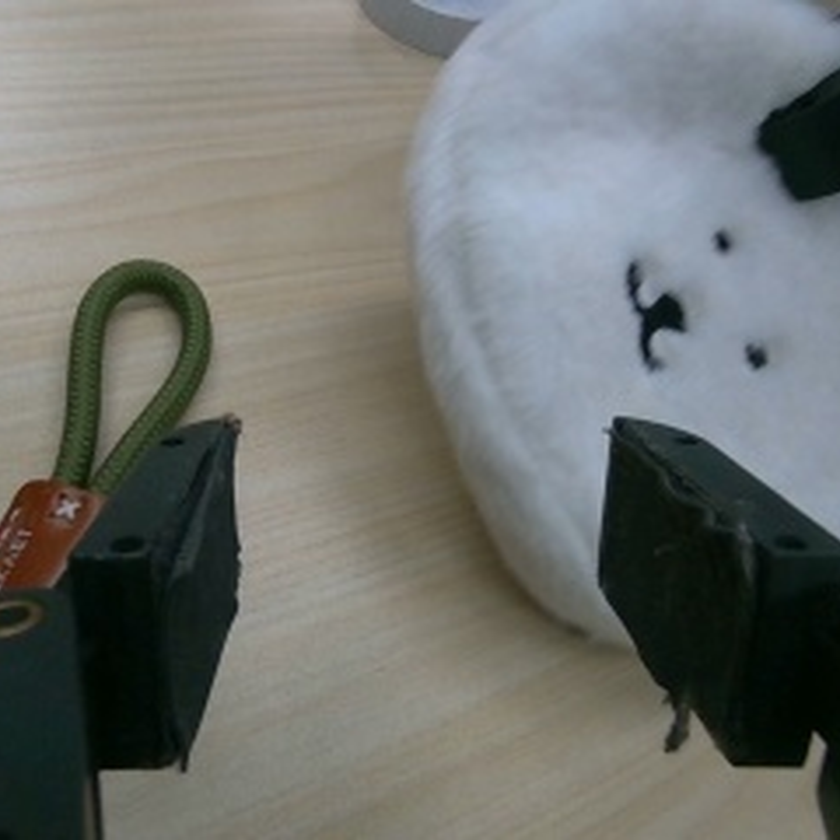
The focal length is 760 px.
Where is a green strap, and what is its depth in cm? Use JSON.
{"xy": [134, 278], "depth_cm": 17.8}
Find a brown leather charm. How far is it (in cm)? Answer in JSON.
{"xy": [47, 516], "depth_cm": 13.7}
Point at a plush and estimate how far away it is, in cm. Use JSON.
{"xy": [642, 288], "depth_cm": 16.1}
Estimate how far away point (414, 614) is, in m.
0.156
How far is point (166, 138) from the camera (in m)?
0.216
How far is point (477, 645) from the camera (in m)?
0.156
